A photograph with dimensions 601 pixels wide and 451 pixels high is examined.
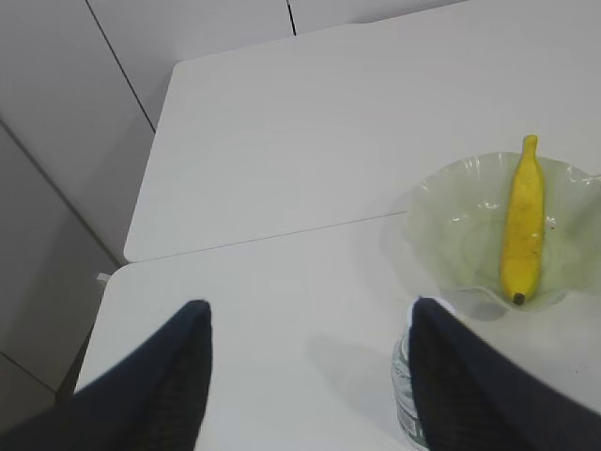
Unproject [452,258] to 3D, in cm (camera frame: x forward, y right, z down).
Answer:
(51.8, 16.9, 5.4)

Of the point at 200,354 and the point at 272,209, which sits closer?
the point at 200,354

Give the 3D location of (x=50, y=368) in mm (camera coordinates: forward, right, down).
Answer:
(1218, -656, 414)

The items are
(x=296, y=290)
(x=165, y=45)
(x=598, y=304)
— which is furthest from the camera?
(x=165, y=45)

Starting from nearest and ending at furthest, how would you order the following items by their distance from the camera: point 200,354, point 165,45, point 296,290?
point 200,354 < point 296,290 < point 165,45

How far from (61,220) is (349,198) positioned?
99.5cm

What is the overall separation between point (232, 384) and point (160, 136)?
528 millimetres

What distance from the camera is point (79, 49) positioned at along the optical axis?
3.375ft

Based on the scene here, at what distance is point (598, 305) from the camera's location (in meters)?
0.46

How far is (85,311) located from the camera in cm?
137.1

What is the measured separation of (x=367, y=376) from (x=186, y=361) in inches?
15.26

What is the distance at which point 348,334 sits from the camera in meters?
0.49

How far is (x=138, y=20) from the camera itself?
3.267ft

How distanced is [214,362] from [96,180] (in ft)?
3.15

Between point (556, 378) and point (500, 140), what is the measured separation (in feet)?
1.16

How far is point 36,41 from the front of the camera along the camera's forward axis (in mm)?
1008

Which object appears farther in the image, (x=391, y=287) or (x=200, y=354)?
(x=391, y=287)

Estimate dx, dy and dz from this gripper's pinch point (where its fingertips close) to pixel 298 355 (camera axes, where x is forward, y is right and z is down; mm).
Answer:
(361, -6, 119)

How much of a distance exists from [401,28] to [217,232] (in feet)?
2.01

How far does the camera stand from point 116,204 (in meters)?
1.36

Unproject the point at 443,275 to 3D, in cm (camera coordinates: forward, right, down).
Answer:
(47.5, 14.6, 6.7)

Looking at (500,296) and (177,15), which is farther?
(177,15)

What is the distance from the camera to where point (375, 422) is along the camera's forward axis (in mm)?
419

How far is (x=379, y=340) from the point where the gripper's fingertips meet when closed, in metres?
0.38

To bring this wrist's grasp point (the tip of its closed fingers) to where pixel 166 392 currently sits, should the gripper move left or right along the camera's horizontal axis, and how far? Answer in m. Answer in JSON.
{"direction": "left", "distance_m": 0.027}

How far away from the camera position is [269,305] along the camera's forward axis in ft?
1.75

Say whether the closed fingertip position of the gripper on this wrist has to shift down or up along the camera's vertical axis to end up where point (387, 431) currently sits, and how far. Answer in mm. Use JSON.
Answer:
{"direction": "down", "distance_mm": 164}
